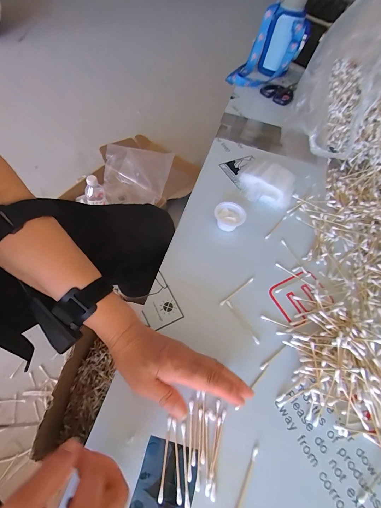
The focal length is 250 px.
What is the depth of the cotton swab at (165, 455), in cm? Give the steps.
Opposite edges: (169, 416), (159, 504)
Actual size ≈ 9.6 cm
Size in pixels = √((169 − 159)² + (504 − 416)²) = 89 px
Distance from the camera = focal length × actual size / size in pixels = 250 × 9.6 / 89 = 27.0 cm
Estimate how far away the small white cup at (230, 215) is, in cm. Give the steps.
Opposite edges: (214, 216), (246, 216)
Actual size ≈ 5.8 cm
Size in pixels = 246 − 214 = 32 px
Distance from the camera = focal length × actual size / size in pixels = 250 × 5.8 / 32 = 45.3 cm
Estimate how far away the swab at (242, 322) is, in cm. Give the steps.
Opposite edges: (226, 301), (259, 344)
Actual size ≈ 7.8 cm
Size in pixels = √((259 − 226)² + (344 − 301)²) = 54 px
Distance from the camera = focal length × actual size / size in pixels = 250 × 7.8 / 54 = 36.1 cm
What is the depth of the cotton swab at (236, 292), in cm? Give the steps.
Opposite edges: (219, 305), (253, 277)
Actual size ≈ 6.8 cm
Size in pixels = √((253 − 219)² + (305 − 277)²) = 44 px
Distance from the camera = focal length × actual size / size in pixels = 250 × 6.8 / 44 = 38.6 cm
